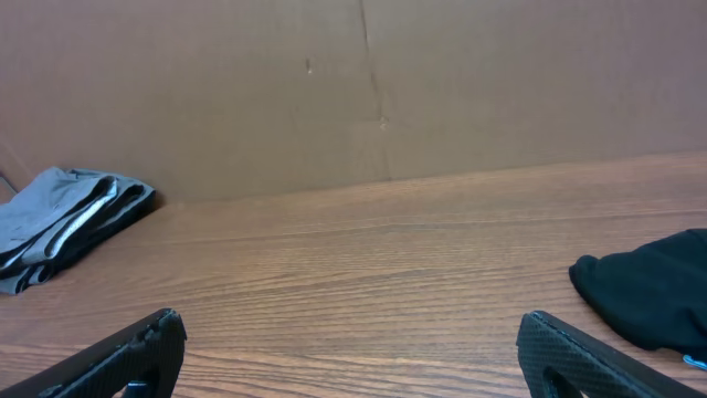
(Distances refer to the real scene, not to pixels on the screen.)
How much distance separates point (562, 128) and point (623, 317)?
1.161 feet

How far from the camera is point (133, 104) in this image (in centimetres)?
67.5

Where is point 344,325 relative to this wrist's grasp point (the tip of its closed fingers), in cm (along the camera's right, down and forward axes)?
(-0.6, 9.2, 26.0)

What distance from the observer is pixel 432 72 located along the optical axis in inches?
21.63

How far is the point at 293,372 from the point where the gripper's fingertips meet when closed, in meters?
0.258

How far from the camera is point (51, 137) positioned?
0.752 metres

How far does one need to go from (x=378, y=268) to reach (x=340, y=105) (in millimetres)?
299

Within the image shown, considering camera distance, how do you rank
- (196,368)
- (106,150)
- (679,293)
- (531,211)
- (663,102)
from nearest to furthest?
(679,293) → (196,368) → (531,211) → (663,102) → (106,150)

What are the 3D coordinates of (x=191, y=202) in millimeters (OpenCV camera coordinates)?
(-339, 11, 763)

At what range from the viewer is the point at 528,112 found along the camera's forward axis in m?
0.548

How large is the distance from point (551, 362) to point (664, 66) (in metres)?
0.601

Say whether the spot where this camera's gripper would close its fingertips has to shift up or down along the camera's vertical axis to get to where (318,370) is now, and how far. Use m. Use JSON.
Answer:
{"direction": "down", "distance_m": 0.117}

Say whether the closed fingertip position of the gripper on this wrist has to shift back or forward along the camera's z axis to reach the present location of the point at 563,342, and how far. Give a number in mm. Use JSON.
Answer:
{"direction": "back", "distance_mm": 19}

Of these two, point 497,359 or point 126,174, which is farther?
point 126,174

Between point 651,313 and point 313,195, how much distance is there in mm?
501

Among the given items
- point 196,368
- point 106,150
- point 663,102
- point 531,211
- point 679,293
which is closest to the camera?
point 679,293

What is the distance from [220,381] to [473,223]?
0.341 metres

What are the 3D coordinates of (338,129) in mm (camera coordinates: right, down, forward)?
(-20, -117, 623)

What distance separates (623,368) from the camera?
6.2 centimetres

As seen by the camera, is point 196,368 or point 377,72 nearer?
point 196,368

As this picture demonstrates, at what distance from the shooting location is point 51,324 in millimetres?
465

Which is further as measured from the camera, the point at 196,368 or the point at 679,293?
the point at 196,368

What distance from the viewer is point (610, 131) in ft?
1.758

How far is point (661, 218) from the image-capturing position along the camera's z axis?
1.306 feet

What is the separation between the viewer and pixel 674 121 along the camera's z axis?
0.513 m

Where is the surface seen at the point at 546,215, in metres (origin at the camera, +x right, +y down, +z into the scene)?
(0.248, 0.022, 0.451)

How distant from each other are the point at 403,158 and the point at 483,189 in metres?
0.145
